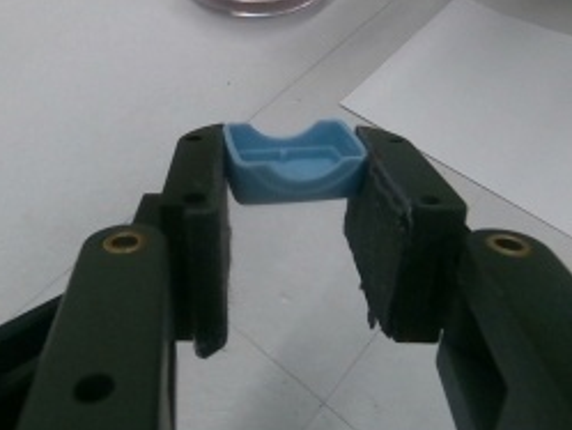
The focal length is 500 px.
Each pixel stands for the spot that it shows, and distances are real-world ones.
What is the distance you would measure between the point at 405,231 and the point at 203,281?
1.38 inches

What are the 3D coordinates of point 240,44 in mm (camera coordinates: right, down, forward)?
(-22, -81, 237)

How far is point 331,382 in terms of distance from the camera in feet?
0.490

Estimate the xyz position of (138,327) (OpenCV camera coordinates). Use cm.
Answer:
(-1.8, 1.4, 6.0)

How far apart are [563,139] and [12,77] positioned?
23.9cm

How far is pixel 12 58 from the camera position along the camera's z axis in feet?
0.740

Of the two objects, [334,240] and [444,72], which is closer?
[334,240]

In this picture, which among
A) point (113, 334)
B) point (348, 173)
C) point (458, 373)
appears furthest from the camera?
point (348, 173)

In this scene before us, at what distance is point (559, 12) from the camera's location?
0.845 ft

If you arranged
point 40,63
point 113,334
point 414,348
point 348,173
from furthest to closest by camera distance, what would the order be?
1. point 40,63
2. point 414,348
3. point 348,173
4. point 113,334

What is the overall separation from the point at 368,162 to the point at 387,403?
0.079 meters

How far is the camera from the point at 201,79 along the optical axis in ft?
0.729

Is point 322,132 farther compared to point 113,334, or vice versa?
point 322,132

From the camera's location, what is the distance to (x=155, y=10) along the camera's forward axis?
0.250 metres

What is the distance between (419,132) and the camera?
20.8 cm

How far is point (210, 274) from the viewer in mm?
83

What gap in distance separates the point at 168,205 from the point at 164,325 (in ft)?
0.082

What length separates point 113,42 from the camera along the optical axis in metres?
0.235

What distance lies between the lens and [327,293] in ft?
0.545

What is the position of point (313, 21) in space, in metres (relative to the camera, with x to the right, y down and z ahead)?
(0.013, -0.096, 0.248)

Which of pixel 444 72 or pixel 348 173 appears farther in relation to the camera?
pixel 444 72

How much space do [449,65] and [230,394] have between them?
0.174 meters

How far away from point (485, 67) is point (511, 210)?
0.261 ft
